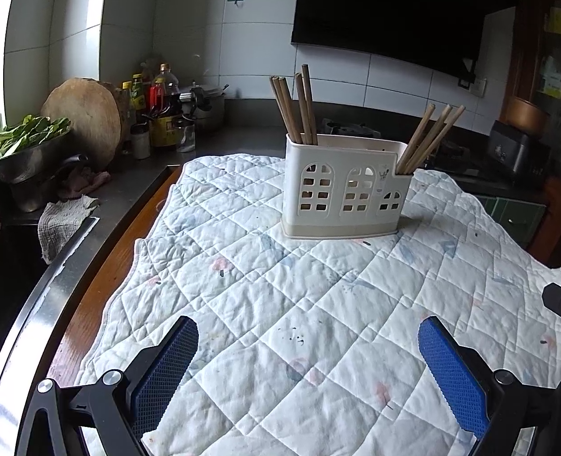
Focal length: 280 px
The photo places the quilted cloth at (287,310) at a depth of 12 in.
Relative to the camera, the desk at (122,238) sits at a depth of 17 in.
From the camera's viewpoint, the closer of pixel (74,218) and the utensil holder at (346,188) is the utensil holder at (346,188).
